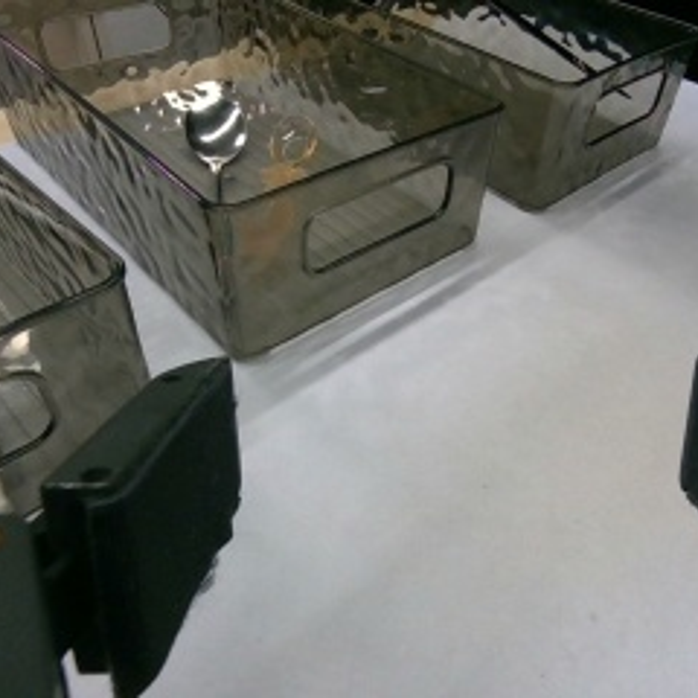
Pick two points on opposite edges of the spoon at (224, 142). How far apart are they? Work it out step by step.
Real size ≈ 3.0 cm
Opposite edges: (202, 155), (245, 131)
Size in the image = √((245 − 202)² + (155 − 131)²) = 49 px
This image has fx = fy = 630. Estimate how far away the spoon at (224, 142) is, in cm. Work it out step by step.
Depth = focal length × real size / size in the image = 630 × 3.0 / 49 = 38.6 cm
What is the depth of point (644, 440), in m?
0.253
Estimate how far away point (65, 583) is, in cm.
6.2
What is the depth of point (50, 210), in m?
0.207
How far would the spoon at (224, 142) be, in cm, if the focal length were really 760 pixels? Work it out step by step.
Depth = focal length × real size / size in the image = 760 × 3.0 / 49 = 46.5 cm
